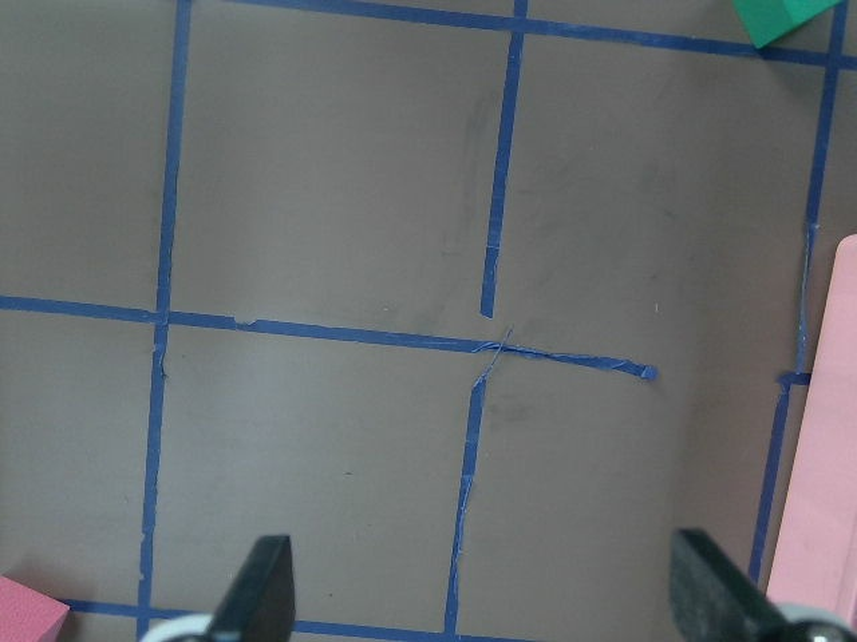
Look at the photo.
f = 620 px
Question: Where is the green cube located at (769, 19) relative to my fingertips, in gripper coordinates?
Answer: 21.7 centimetres to the right, then 23.8 centimetres up, then 29.2 centimetres forward

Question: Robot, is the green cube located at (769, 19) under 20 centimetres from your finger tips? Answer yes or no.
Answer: no

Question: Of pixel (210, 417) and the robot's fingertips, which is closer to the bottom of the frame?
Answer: the robot's fingertips

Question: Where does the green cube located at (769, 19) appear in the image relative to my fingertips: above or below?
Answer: above

